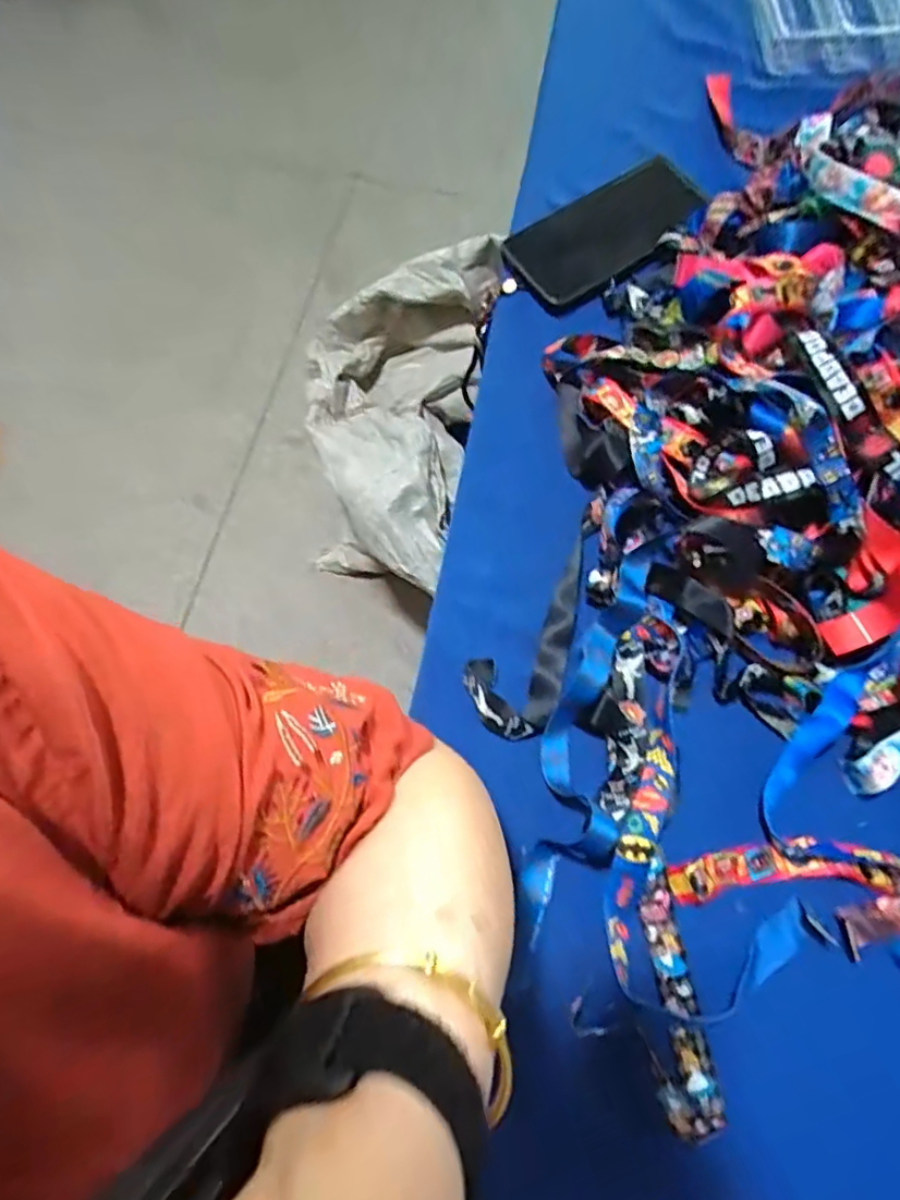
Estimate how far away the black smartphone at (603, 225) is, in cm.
46.2
